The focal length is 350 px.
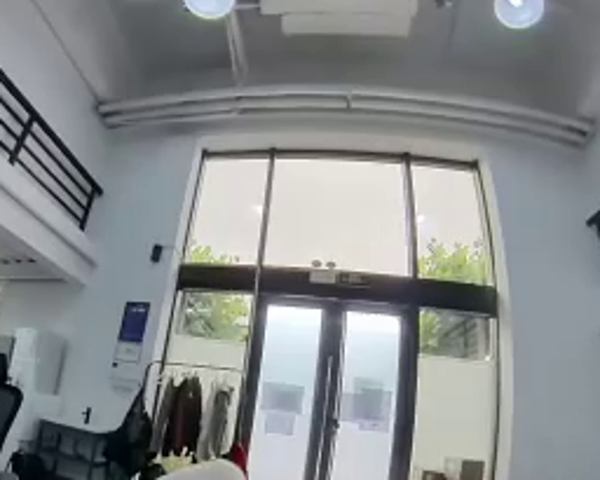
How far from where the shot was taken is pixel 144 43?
15.329ft

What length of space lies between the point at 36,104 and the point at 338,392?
437.1 centimetres

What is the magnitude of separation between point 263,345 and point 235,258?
1098 mm

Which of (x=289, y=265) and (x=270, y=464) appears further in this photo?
(x=289, y=265)

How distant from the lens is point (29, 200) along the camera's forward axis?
2693 mm

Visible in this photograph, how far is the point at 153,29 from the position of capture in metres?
4.52

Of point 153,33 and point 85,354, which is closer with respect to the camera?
point 85,354

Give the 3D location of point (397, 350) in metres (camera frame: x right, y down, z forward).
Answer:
(1.063, 1.114, 3.686)

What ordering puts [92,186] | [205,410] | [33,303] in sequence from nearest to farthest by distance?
[205,410], [33,303], [92,186]

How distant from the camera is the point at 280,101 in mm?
4612

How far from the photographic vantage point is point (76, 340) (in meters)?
3.23

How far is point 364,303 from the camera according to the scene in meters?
3.89

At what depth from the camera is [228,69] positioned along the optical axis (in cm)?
505.8

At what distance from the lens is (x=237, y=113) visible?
4.65 meters

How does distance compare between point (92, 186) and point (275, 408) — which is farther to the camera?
point (92, 186)

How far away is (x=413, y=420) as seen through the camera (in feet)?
10.87

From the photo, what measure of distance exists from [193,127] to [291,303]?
2782 millimetres

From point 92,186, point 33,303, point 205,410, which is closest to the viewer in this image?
point 205,410

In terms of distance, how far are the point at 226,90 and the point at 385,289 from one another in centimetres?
304.3

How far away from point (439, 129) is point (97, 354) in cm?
505.5

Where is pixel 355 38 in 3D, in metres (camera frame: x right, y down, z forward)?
(0.797, -2.698, 4.843)

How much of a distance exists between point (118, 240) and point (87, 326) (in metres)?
1.11

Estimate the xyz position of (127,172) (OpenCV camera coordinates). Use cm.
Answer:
(-218.7, -99.2, 442.0)
